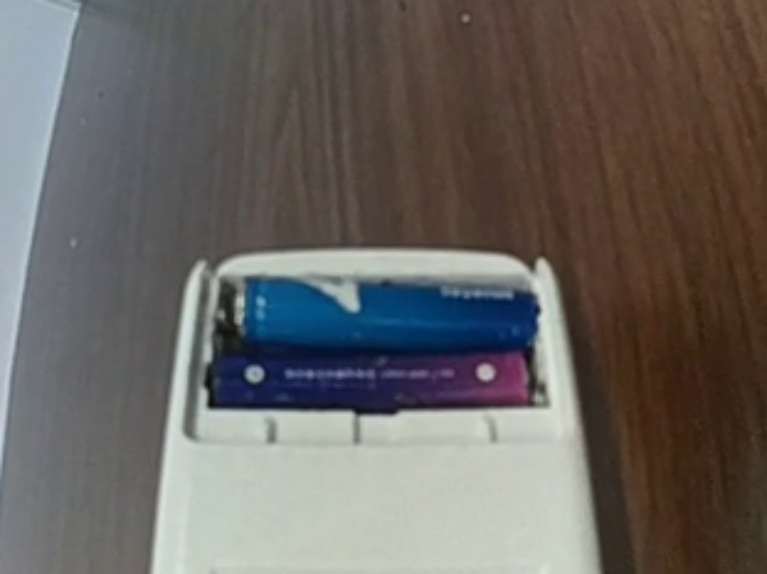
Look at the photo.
> Sanity check: how long is the blue battery at pixel (277,314) really? [mm]
Roughly 42 mm
> distance from camera to the purple battery at pixel (479,380)? [mm]
Roughly 107 mm
> Taking depth into account, what's the distance between the purple battery at pixel (479,380) and the blue battery at pixel (277,314)? [mm]
Roughly 29 mm
> So how far away from us is the blue battery at pixel (277,314) in this picture? [mm]
Roughly 112 mm
